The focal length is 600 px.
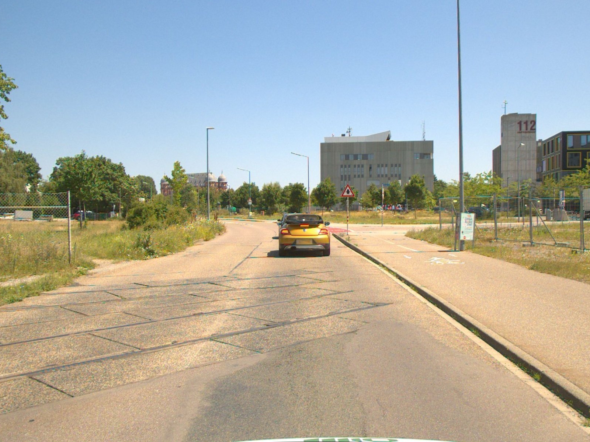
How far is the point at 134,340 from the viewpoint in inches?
292

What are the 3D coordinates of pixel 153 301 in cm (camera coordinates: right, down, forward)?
(-248, 135, 1060)

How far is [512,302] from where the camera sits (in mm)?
9143

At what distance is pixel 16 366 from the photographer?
6227 mm

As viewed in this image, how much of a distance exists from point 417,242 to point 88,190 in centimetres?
2683

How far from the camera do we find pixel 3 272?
15.6 metres

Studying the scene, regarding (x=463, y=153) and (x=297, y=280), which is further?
(x=463, y=153)

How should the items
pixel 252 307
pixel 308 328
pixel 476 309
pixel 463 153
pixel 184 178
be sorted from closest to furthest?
pixel 308 328
pixel 476 309
pixel 252 307
pixel 463 153
pixel 184 178

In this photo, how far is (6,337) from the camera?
774cm

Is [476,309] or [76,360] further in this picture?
[476,309]

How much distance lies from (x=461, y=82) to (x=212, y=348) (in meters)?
15.6

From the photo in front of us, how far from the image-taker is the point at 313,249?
774 inches

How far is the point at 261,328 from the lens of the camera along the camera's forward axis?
8204 millimetres

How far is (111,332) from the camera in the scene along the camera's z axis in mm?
7879

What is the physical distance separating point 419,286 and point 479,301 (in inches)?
86.0

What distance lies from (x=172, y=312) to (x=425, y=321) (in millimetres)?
3907

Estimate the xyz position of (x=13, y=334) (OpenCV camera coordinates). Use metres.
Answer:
(-3.69, 1.42, 7.96)

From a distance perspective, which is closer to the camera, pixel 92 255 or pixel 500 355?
pixel 500 355

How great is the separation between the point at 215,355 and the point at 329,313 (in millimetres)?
2835

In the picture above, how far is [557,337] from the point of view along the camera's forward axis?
22.2ft

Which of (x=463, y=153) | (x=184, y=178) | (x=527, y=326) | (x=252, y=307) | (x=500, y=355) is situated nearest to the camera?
(x=500, y=355)

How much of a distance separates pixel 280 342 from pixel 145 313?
302 centimetres

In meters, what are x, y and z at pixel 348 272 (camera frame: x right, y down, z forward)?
(1.33, 1.23, 14.79)
